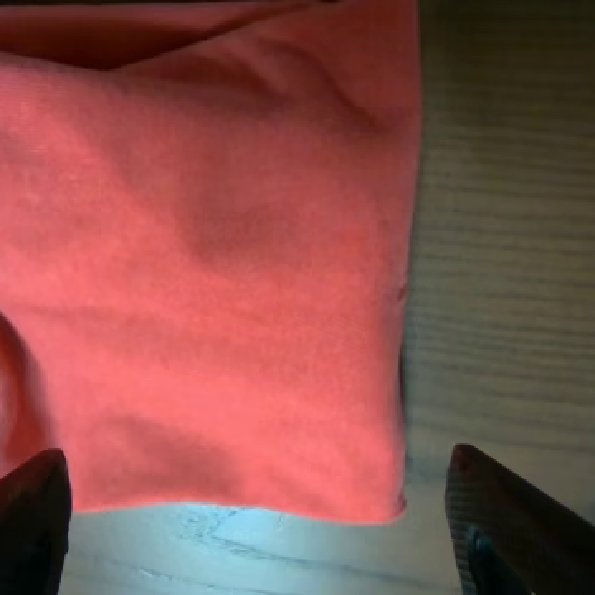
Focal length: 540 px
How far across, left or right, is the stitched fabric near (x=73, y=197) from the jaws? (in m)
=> left: 0.05 m
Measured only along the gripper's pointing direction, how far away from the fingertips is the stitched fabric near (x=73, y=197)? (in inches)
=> 3 in
